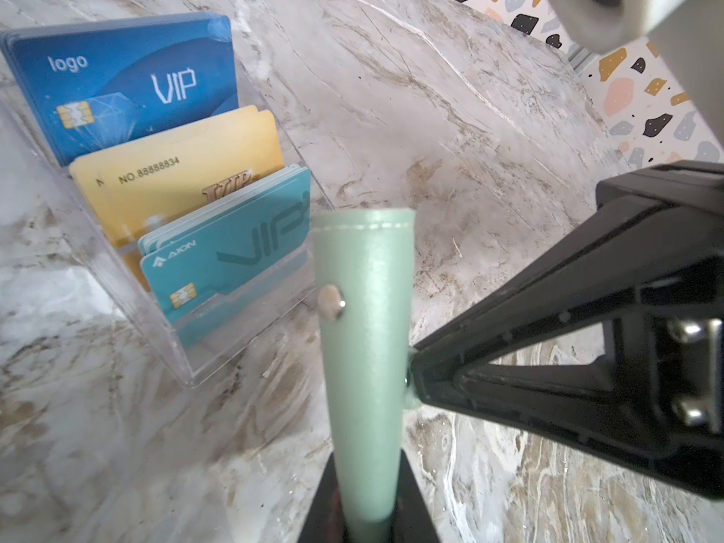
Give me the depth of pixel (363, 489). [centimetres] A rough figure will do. About 7 cm
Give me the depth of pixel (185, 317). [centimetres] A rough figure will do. About 16 cm
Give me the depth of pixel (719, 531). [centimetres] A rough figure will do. About 31 cm
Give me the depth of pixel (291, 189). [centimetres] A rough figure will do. About 18 cm
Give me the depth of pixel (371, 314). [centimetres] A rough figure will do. About 6 cm
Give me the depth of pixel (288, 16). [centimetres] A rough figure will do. About 32 cm
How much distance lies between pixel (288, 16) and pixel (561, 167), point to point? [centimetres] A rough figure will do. About 38 cm
